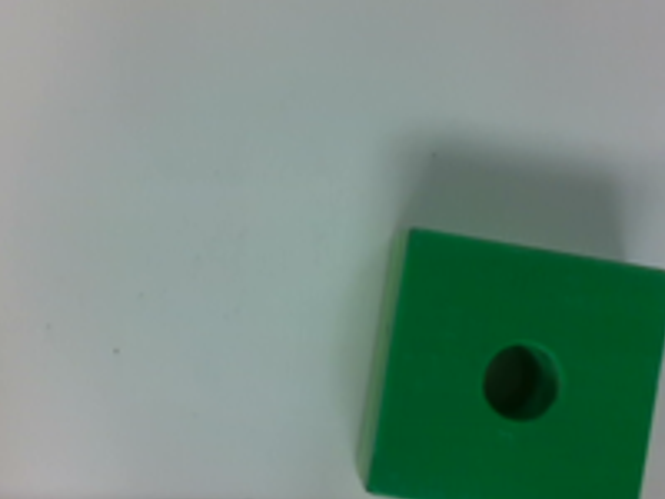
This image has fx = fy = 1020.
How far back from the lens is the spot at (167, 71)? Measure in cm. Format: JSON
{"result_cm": 24.3}
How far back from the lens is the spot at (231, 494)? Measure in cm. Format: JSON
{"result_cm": 24.2}
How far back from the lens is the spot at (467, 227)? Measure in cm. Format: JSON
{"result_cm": 24.6}
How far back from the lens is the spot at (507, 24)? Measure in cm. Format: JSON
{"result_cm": 24.8}
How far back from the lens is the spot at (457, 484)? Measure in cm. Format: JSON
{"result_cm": 21.6}
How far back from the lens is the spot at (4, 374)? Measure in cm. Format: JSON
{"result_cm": 23.9}
